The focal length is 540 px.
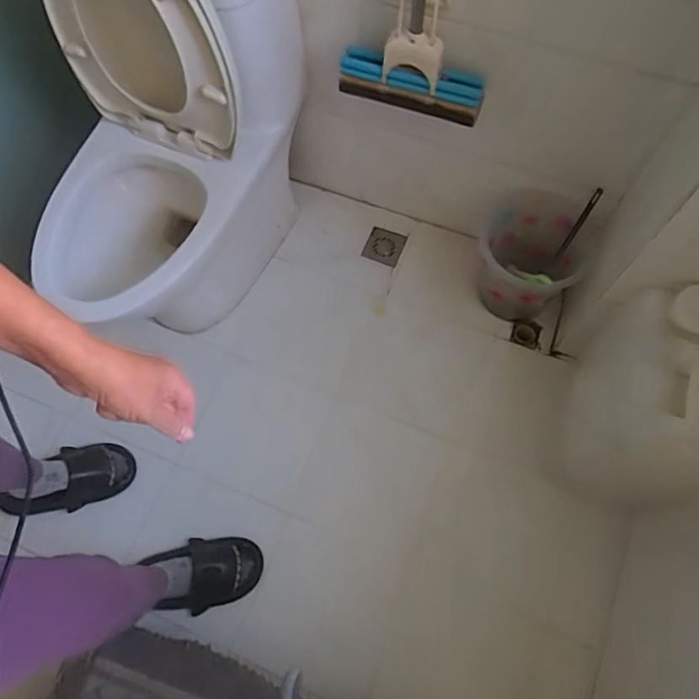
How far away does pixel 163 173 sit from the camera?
1170 millimetres

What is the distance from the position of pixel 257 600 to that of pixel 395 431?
0.486m

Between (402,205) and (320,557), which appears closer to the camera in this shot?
(320,557)

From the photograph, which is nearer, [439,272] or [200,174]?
[200,174]

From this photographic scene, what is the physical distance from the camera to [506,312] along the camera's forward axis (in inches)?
51.61

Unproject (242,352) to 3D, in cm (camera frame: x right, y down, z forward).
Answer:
(-27.1, 0.7, 136.4)

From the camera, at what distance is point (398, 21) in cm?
102.6

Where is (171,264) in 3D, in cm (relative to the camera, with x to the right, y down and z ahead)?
(-41.7, -20.0, 125.8)

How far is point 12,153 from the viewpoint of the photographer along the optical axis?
1.151m

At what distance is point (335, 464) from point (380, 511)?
0.152 m

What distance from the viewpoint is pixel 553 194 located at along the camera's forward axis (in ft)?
3.898

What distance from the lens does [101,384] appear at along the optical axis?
439 mm

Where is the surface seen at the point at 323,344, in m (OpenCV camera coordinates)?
(-0.066, -0.014, 1.385)

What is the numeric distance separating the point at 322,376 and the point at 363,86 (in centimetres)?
66.6

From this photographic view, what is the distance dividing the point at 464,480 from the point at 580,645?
0.394 meters

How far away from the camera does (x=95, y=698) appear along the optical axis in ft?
2.955

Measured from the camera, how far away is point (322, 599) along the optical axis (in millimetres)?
1179

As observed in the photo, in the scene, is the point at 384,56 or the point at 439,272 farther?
the point at 439,272

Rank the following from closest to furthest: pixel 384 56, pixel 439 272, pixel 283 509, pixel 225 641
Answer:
pixel 384 56 < pixel 225 641 < pixel 283 509 < pixel 439 272

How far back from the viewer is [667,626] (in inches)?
41.52

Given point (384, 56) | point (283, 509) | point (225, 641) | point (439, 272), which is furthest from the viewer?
point (439, 272)

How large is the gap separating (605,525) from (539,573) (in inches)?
6.85

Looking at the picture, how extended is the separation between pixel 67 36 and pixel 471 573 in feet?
4.403
